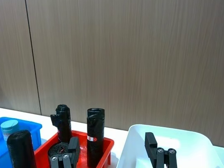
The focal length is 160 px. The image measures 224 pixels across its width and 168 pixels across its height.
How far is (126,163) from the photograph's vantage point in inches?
15.77

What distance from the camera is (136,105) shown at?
1.951 feet

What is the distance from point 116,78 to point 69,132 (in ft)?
0.813

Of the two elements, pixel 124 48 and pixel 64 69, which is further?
pixel 64 69

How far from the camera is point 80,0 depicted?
1.803ft

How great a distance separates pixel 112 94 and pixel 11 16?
0.510 meters

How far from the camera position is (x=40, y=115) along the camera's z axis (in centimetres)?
73.3

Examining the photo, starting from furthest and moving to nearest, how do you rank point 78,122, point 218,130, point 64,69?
point 78,122
point 64,69
point 218,130

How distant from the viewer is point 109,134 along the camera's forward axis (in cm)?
61.0

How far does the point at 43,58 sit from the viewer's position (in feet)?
2.142

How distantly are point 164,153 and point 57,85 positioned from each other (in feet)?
1.966

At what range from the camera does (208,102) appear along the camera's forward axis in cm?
52.0

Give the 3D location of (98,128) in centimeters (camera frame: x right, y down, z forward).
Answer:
(-3.3, 11.5, 41.4)

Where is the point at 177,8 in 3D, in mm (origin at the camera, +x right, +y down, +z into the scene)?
(191, -217, 475)

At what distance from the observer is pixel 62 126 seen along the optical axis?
44.2 cm

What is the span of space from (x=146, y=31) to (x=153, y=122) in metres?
0.320

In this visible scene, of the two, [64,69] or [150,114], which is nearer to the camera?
[150,114]
